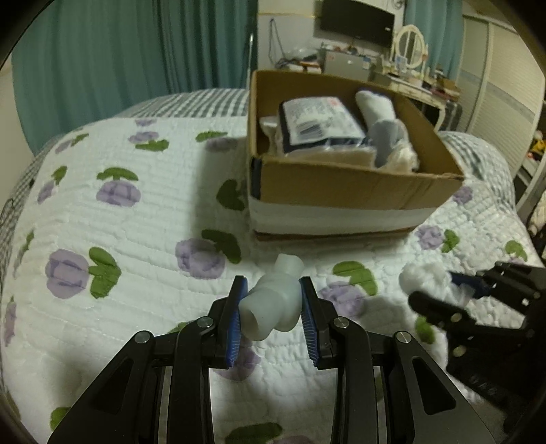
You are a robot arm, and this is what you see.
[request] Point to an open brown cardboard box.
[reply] (x=351, y=191)
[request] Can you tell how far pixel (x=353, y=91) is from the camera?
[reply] 0.215 m.
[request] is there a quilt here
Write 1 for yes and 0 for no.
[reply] 1
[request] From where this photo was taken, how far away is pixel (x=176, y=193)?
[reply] 0.188 m.
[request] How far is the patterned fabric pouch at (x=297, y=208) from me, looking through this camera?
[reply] I don't see the patterned fabric pouch anywhere in the frame.
